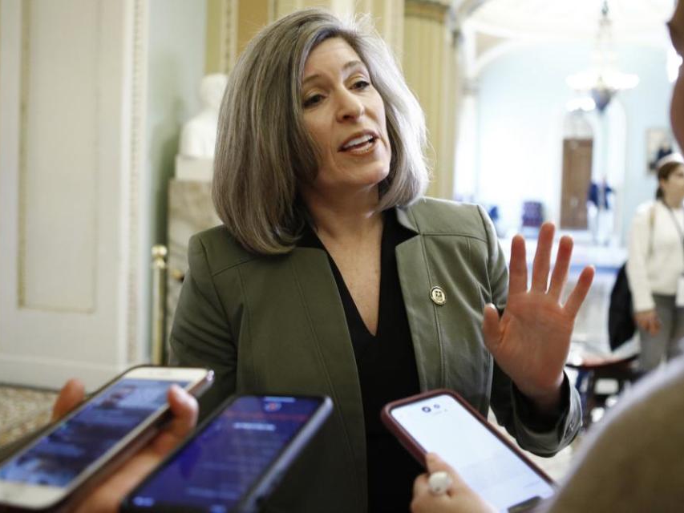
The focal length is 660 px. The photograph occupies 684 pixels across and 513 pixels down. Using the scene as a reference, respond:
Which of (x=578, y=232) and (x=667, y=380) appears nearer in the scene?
(x=667, y=380)

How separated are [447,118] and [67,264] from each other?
442 centimetres

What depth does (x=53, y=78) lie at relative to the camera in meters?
4.80

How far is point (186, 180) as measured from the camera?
4.99 meters

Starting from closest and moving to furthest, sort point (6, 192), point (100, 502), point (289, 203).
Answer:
point (100, 502) < point (289, 203) < point (6, 192)

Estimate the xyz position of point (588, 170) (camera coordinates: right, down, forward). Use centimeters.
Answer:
(636, -223, 1691)

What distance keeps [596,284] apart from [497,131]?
22.9ft

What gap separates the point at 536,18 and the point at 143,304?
12.8m

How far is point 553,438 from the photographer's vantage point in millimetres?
1204

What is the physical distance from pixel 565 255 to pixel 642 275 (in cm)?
332

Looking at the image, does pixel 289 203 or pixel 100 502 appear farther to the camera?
pixel 289 203

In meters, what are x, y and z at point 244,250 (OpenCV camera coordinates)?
(-0.20, -0.01, 1.34)

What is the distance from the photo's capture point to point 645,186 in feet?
51.3

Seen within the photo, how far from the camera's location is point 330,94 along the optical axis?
136 centimetres

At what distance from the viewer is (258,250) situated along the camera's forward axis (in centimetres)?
132

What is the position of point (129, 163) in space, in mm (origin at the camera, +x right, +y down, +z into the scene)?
(-1522, -670, 4760)

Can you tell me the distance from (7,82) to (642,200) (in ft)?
47.2

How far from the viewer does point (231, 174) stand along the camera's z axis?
4.55 ft

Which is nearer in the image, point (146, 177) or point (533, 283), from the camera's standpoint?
point (533, 283)

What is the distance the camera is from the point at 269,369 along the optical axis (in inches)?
48.2

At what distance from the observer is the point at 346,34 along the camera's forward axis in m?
1.41

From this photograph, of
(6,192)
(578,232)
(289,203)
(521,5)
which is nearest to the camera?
(289,203)

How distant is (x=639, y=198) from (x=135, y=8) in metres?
13.9
